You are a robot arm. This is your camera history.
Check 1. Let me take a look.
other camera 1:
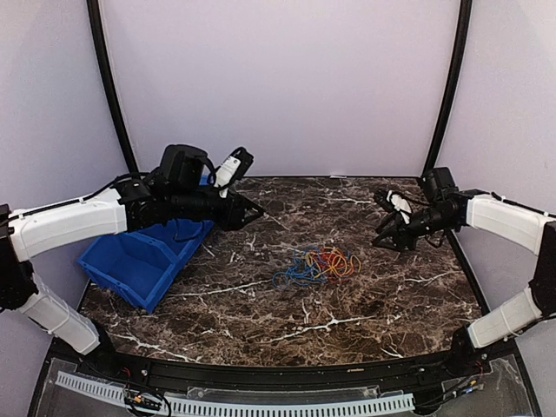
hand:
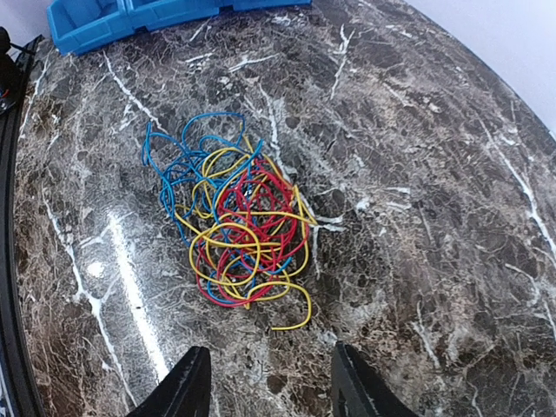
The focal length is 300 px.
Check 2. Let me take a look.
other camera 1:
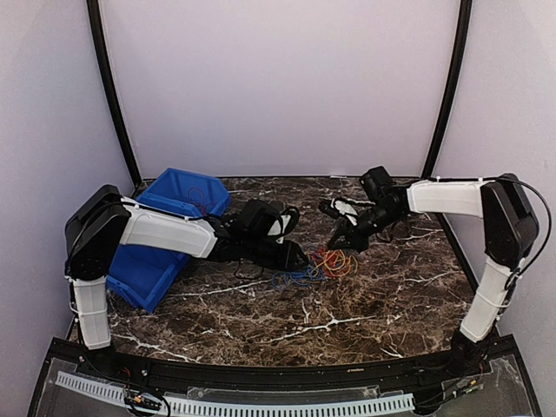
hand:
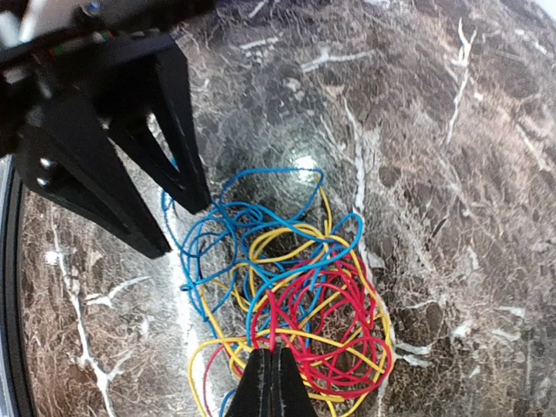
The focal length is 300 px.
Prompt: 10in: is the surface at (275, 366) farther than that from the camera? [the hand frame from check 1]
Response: no

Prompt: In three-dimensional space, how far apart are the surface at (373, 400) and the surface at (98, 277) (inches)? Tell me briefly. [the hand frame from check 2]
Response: ~8.8in

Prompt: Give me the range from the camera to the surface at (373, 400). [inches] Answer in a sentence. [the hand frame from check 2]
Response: I'd estimate 5.8in.

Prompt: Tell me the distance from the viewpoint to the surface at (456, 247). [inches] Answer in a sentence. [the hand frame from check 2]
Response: I'd say 6.5in.

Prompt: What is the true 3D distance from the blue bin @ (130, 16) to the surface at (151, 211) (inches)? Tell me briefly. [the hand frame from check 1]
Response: 13.3in

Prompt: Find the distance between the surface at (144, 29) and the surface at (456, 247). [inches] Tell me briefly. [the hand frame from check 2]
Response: Just about 8.6in.

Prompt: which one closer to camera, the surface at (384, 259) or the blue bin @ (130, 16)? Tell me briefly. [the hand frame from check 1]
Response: The surface at (384, 259).

